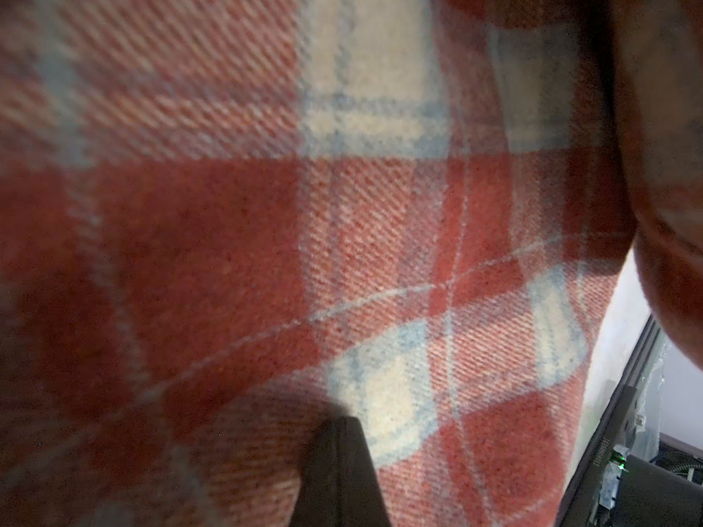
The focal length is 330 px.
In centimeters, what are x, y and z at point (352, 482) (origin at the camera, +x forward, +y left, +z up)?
(7.0, 0.0, -4.3)

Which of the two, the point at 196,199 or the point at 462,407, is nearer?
the point at 196,199

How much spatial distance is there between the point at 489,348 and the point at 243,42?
4.52 inches

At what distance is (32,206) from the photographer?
0.048 m

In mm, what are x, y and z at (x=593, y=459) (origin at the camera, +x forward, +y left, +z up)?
(311, -216, -165)

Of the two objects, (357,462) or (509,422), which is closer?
(357,462)

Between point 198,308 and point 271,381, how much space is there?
25 millimetres

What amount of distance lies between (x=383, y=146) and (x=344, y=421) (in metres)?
0.067

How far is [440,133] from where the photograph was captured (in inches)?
3.32

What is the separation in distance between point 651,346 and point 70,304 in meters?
0.599

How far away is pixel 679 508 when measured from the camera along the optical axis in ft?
0.912

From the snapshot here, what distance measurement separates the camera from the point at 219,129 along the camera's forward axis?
2.26 inches

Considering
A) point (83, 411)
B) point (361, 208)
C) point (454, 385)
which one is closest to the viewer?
point (83, 411)

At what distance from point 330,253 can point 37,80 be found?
59 millimetres

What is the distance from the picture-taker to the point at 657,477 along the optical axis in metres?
0.296

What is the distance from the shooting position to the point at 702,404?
0.531 metres

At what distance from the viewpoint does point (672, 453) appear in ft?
1.877

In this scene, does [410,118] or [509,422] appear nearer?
[410,118]

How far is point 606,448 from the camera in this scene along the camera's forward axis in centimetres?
31.8

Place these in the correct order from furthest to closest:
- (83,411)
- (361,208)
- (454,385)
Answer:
1. (454,385)
2. (361,208)
3. (83,411)

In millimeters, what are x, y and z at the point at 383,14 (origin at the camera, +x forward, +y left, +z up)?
(66, -6, 47)

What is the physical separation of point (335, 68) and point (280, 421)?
0.077 m

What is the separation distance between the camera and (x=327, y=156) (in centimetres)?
7.1
